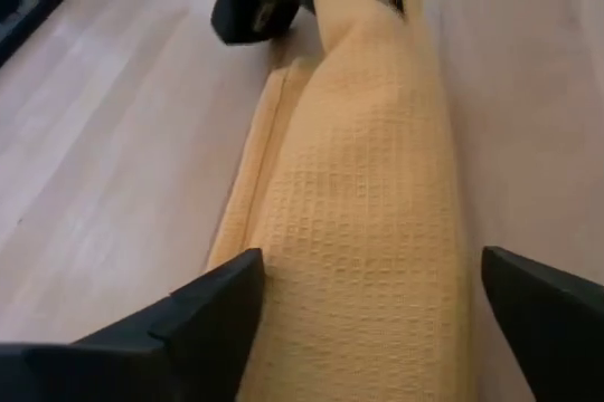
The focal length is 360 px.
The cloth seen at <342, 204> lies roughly 2.7 centimeters from the fingertips.
